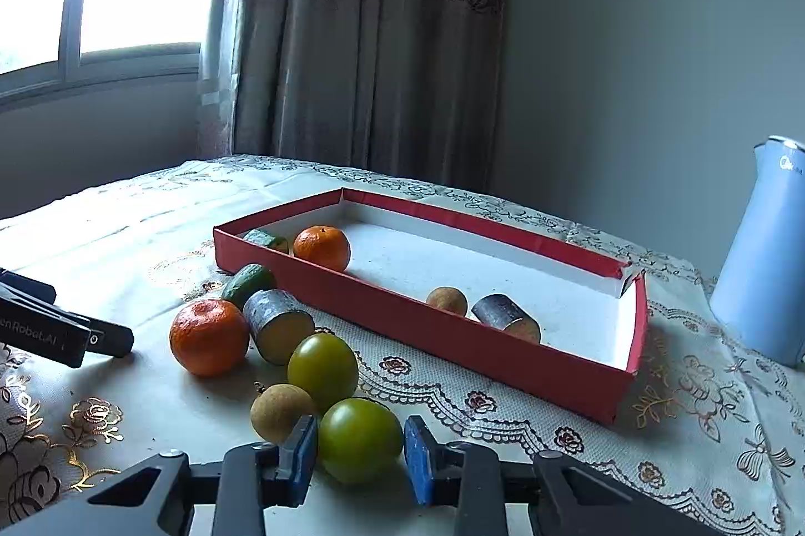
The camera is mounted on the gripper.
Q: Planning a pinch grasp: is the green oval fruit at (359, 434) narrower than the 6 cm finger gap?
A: yes
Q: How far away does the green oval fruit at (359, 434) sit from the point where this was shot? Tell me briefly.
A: Close to 13.3 cm.
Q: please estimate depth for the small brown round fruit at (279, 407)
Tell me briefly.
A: The small brown round fruit at (279, 407) sits about 15.6 cm away.
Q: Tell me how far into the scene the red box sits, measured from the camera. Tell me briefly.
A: 19.5 cm, roughly.
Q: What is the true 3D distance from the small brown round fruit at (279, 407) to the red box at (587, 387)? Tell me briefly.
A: About 15.6 cm apart.
